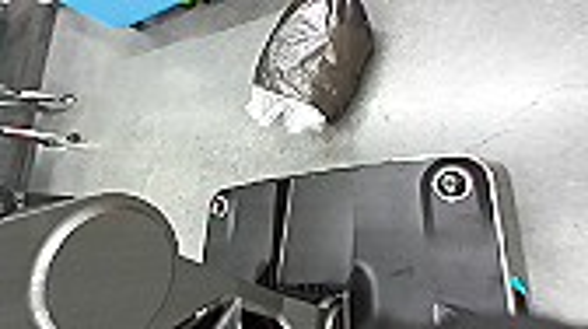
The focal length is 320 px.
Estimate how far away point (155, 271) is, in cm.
28.2
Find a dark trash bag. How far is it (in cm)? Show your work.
Location: (320, 57)
Edge pixels: (268, 49), (358, 79)
Apparent span = √((358 - 268)² + (79 - 49)²) = 95 px
Physical span ≈ 26.1 cm
Distance = focal length × physical span / apparent span = 320 × 26.1 / 95 = 87.9 cm
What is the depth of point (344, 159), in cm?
92.8
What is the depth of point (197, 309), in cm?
31.8
